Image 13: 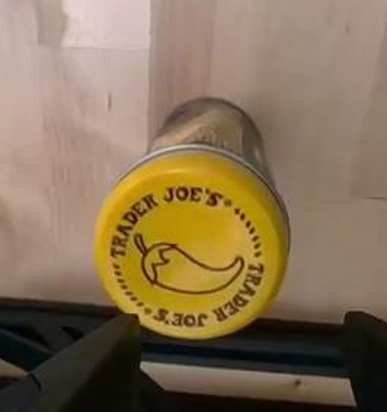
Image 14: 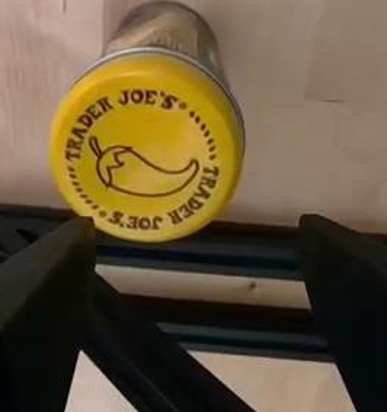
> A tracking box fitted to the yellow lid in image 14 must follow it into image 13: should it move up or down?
down
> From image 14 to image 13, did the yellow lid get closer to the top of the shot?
no
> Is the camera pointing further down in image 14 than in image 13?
yes
